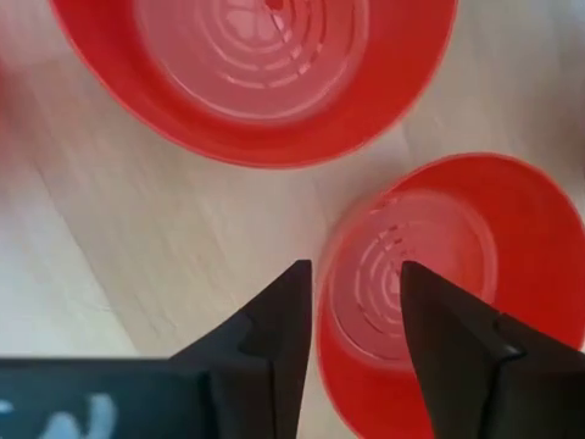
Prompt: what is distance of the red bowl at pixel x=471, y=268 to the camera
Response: 18.4cm

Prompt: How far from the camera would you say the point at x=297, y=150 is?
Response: 13.5cm

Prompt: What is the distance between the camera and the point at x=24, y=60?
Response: 14.8cm

